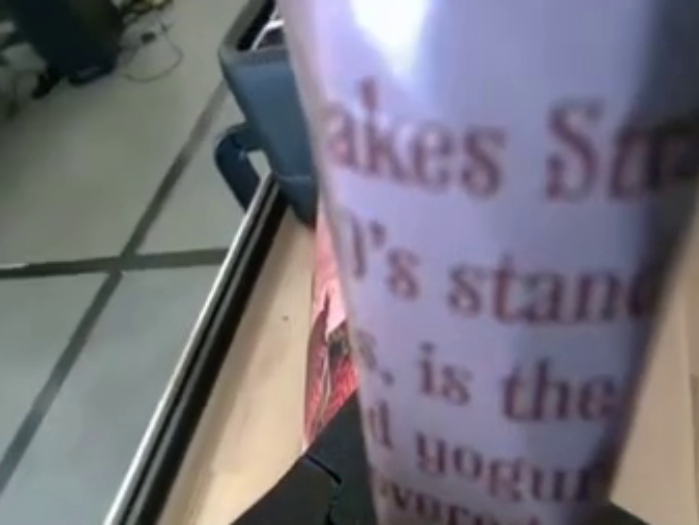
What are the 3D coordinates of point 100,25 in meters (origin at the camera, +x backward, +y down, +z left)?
(-3.626, -1.264, 1.333)

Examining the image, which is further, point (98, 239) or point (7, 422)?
point (98, 239)

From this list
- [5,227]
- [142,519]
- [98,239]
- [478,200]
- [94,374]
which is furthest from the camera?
[5,227]

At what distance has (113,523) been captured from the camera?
0.431 meters

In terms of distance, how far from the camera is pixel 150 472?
0.455m

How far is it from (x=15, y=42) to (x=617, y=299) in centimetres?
436.9

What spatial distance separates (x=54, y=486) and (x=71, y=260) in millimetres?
979

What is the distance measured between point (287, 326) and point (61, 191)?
2632 millimetres

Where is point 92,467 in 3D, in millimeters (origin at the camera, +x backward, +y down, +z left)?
(-1690, 525, 658)

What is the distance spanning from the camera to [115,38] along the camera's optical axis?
3.705 m

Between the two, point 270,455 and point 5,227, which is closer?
point 270,455

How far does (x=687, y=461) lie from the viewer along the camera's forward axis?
341 mm

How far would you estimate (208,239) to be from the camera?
219.5 cm

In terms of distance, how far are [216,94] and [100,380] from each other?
1.465 meters

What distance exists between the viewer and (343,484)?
2.67 inches

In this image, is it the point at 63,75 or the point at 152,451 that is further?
the point at 63,75

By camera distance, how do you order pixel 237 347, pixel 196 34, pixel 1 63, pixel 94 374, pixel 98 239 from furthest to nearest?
1. pixel 1 63
2. pixel 196 34
3. pixel 98 239
4. pixel 94 374
5. pixel 237 347

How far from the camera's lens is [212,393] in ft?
1.643

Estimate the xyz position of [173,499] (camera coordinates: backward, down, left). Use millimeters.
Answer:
(-448, 160, 120)

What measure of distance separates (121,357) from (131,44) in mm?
2366

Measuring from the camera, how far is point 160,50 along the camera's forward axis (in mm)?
3500

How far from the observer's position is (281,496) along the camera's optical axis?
6.6 centimetres

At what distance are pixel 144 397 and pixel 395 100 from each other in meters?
1.877
